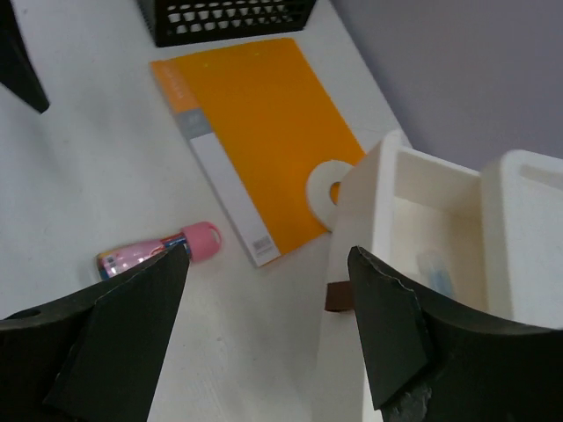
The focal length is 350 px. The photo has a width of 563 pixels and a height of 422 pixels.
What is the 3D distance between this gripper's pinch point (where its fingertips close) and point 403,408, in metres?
0.079

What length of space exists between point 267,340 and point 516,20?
49.1cm

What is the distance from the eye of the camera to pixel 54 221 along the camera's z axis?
14.92 inches

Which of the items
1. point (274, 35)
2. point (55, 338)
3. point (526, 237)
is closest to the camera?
point (55, 338)

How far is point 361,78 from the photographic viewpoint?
603mm

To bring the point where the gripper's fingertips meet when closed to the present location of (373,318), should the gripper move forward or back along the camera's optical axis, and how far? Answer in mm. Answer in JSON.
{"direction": "back", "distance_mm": 34}

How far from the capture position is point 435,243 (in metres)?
0.321

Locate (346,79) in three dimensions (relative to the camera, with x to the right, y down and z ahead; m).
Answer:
(0.111, -0.235, 0.590)

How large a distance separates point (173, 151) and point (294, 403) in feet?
1.125

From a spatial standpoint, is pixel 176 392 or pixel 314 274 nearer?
pixel 176 392

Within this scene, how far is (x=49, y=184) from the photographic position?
389 mm

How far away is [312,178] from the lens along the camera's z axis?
0.485m

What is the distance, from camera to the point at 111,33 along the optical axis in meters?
0.478

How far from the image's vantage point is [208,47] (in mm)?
521

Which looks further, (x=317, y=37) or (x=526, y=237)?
(x=317, y=37)

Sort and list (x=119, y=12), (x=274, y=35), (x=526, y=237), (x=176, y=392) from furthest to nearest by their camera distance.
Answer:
(x=274, y=35) > (x=119, y=12) > (x=176, y=392) > (x=526, y=237)

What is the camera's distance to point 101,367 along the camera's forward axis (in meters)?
0.082

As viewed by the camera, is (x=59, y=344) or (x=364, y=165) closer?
(x=59, y=344)

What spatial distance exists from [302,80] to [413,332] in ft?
1.744

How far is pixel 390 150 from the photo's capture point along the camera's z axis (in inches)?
10.24

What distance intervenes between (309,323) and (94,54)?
0.455m

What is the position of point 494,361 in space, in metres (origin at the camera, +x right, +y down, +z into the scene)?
(0.032, 0.022, 0.050)

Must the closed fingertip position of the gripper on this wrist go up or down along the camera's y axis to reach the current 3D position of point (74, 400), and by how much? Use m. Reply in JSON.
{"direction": "down", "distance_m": 0.023}

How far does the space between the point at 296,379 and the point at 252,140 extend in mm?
313

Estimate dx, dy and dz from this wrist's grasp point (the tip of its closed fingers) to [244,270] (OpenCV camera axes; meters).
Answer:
(-0.040, 0.050, 0.278)

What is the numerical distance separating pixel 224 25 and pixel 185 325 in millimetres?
429

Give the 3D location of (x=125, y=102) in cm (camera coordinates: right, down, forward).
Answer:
(-20.6, -15.0, 45.1)
